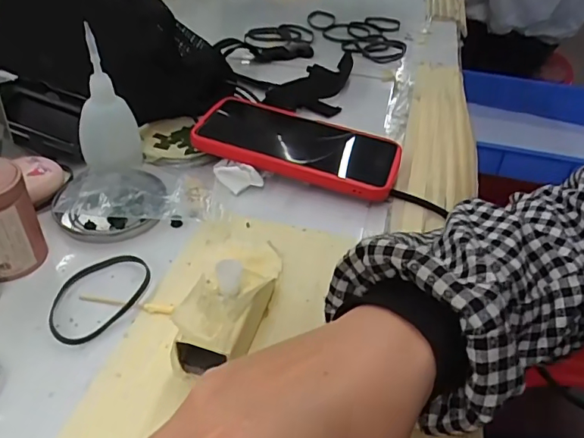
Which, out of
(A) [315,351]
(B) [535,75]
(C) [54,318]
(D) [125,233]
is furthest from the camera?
(B) [535,75]

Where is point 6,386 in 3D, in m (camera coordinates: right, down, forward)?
(-0.148, 0.087, 0.262)

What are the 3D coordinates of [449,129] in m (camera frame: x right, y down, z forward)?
(0.153, -0.086, 0.489)

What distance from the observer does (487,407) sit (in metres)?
0.200

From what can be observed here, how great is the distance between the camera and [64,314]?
0.300m

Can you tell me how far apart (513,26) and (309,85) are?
989mm

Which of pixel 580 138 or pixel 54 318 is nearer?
pixel 54 318

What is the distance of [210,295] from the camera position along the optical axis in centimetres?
27.3

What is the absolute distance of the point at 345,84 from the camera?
576mm

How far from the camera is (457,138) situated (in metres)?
0.486

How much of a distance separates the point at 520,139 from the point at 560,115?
0.415 ft

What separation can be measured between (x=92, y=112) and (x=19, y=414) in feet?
0.716

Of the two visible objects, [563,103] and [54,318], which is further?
[563,103]

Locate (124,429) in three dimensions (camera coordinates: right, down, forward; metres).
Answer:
(-0.082, 0.103, 0.246)

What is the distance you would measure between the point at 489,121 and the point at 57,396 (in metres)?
1.216

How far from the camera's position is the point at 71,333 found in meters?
0.292

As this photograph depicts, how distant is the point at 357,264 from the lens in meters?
0.239

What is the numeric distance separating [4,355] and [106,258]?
3.29 inches

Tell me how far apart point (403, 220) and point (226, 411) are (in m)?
0.249

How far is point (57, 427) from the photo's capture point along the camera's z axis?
0.811ft

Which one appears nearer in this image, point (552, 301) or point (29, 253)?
point (552, 301)

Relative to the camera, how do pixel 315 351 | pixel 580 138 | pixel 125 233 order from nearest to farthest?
pixel 315 351 → pixel 125 233 → pixel 580 138

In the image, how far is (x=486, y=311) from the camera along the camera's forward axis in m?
0.195
